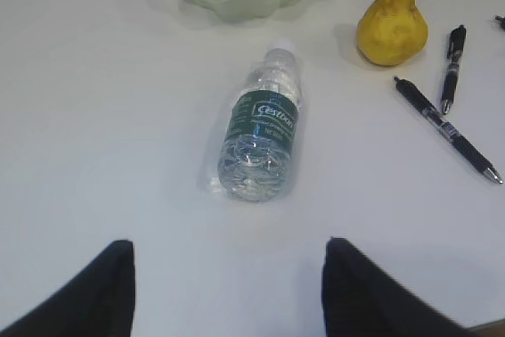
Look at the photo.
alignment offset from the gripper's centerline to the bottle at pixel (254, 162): Right by 2 centimetres; down by 6 centimetres.
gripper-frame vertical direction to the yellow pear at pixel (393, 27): Up.
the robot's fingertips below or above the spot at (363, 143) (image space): Below.
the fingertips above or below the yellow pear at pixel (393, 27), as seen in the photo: Below.
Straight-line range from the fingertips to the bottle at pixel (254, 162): 23 centimetres.
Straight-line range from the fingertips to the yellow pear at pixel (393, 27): 40 centimetres.
